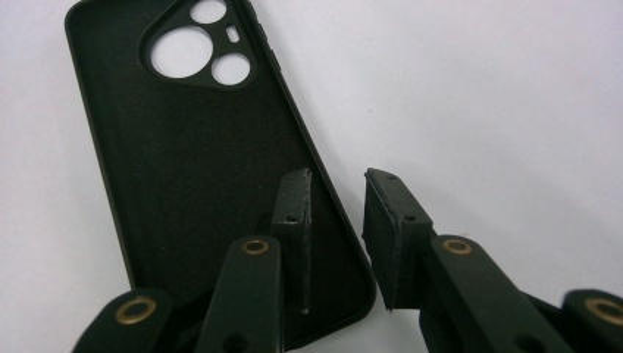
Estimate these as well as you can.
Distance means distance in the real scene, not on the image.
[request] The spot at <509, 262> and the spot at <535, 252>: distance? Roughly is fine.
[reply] 11 mm
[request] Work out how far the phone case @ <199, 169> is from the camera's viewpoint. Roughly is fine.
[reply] 131 mm
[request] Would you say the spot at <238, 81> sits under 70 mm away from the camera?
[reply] no
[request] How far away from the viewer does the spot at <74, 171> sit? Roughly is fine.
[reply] 131 mm
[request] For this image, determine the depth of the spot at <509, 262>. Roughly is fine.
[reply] 120 mm
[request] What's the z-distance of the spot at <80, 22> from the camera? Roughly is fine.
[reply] 152 mm
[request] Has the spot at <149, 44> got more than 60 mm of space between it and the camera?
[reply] yes
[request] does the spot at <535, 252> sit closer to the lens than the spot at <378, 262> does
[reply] no
